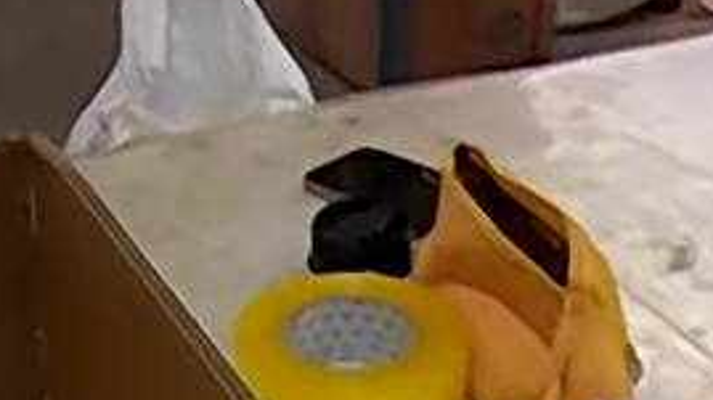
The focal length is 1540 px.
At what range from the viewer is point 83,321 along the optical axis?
74.3 cm

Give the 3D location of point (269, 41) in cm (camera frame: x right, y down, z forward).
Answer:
(-7.9, -14.3, 138.1)

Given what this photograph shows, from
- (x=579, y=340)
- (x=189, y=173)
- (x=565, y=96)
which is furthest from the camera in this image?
(x=565, y=96)

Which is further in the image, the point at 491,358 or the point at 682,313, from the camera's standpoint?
the point at 682,313

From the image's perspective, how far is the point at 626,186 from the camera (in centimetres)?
117.5

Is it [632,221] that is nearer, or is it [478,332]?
[478,332]

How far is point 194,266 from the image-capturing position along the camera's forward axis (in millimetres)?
1063

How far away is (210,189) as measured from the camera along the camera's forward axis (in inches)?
46.85

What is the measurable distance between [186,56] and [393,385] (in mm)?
651

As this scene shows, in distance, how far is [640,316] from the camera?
0.986m

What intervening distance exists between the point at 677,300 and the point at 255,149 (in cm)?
37.0

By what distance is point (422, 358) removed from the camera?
91.5cm

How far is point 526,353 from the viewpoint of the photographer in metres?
0.897

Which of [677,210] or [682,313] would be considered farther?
[677,210]

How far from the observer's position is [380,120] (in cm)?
126.9

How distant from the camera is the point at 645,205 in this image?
3.752 ft

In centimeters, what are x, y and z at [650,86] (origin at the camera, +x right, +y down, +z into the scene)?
(25.9, -10.1, 137.4)

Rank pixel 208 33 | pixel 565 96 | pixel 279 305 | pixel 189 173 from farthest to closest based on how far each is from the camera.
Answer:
pixel 208 33 > pixel 565 96 > pixel 189 173 > pixel 279 305

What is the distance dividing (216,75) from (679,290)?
609mm

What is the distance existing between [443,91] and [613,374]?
1.620 ft

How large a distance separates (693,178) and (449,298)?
34.2 cm

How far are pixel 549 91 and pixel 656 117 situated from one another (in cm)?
9.2

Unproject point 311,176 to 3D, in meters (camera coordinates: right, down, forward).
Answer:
(-0.034, -0.018, 1.168)
